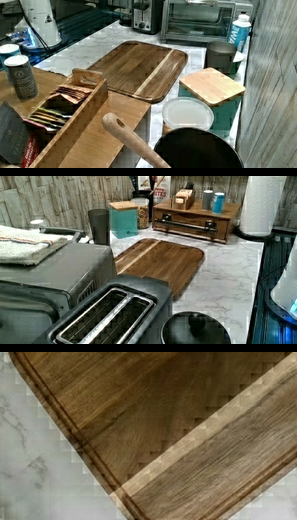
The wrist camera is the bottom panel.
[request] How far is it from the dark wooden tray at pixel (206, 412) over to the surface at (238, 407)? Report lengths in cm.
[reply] The distance is about 3.3 centimeters.
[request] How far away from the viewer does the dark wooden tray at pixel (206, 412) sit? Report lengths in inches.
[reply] The camera is 16.9 inches from the dark wooden tray at pixel (206, 412).
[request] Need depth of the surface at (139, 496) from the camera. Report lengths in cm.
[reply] 43.4 centimeters from the camera.
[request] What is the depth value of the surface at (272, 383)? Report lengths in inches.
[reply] Somewhere near 16.7 inches.
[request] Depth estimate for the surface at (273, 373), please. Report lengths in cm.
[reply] That's 42.5 centimeters.
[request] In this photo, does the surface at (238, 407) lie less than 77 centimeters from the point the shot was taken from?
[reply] Yes.
